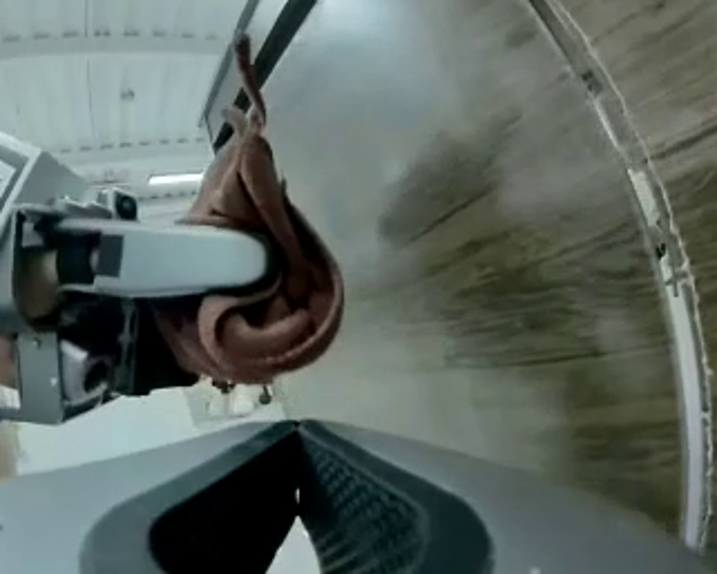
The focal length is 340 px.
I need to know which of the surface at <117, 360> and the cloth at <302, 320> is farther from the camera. The surface at <117, 360>
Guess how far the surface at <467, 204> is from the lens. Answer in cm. Approx. 17.4 centimetres
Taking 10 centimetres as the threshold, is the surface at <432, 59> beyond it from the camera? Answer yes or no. Yes
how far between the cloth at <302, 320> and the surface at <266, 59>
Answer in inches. Approx. 10.9 inches
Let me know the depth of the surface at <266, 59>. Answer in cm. Approx. 27.1 centimetres
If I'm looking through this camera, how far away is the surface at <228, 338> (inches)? Approx. 5.0 inches
